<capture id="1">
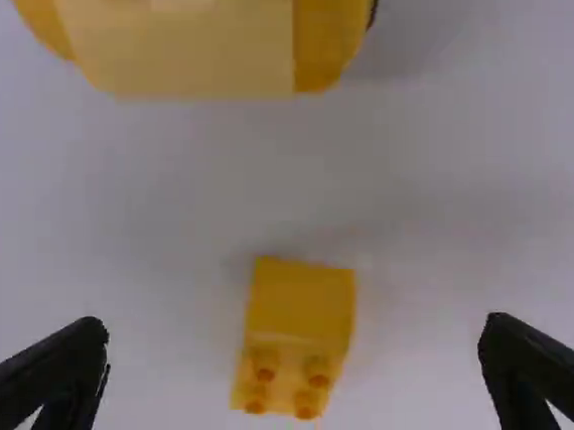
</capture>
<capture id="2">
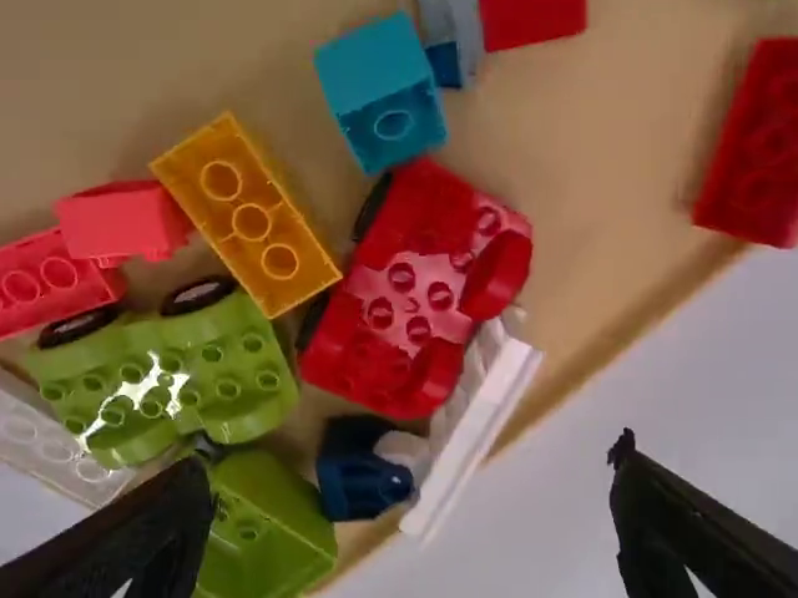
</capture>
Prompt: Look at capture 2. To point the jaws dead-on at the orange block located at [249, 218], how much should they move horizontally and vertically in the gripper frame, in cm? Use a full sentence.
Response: The end effector points straight at the orange block located at [249, 218] after shifting 5 centimeters to the left and 3 centimeters up.

